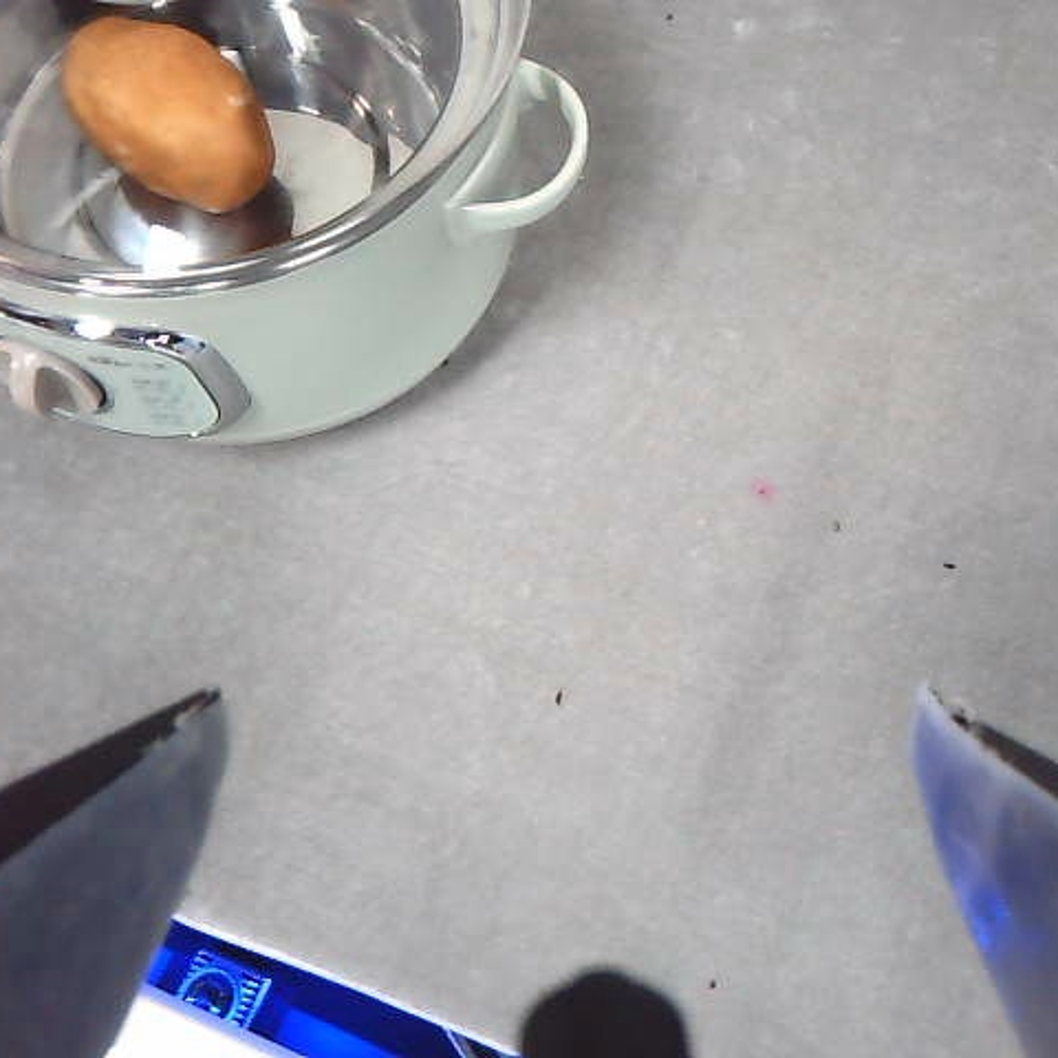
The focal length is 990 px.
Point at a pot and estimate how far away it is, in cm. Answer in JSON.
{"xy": [124, 309], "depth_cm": 32.1}
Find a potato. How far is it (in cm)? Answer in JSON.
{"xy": [159, 100], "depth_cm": 37.4}
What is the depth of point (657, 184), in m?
0.51
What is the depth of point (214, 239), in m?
0.42
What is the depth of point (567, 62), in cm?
52.9
